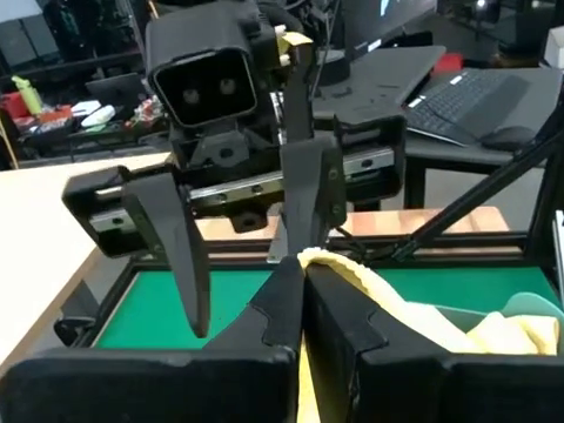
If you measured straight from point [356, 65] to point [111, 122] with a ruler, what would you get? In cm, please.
~142.9 centimetres
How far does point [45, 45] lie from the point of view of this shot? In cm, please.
~315.3 centimetres
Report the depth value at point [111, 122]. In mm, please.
~2039 millimetres
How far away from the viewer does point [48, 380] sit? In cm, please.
~3.4 centimetres
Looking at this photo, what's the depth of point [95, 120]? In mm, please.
~2089 millimetres
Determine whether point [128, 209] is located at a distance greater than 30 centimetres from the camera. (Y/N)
N
